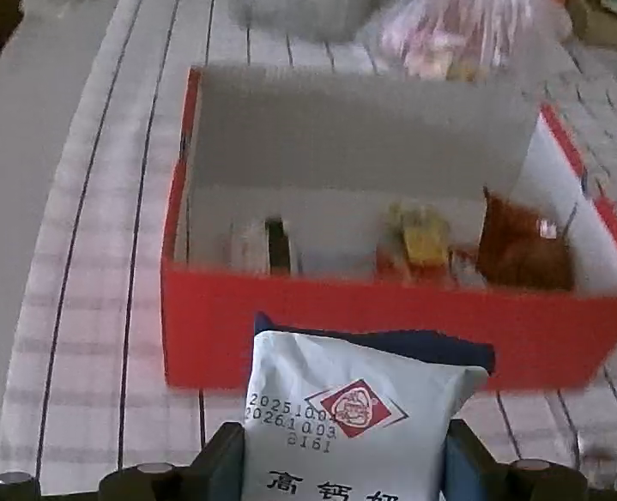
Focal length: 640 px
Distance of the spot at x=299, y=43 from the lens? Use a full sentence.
The spot at x=299, y=43 appears at a camera distance of 73.9cm.
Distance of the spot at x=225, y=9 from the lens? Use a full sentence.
The spot at x=225, y=9 appears at a camera distance of 79.4cm.
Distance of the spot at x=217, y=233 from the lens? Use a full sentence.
The spot at x=217, y=233 appears at a camera distance of 47.6cm.
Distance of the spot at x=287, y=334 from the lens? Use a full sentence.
The spot at x=287, y=334 appears at a camera distance of 15.1cm.
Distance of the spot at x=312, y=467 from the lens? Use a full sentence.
The spot at x=312, y=467 appears at a camera distance of 13.8cm.
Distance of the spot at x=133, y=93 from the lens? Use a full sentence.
The spot at x=133, y=93 appears at a camera distance of 60.8cm.
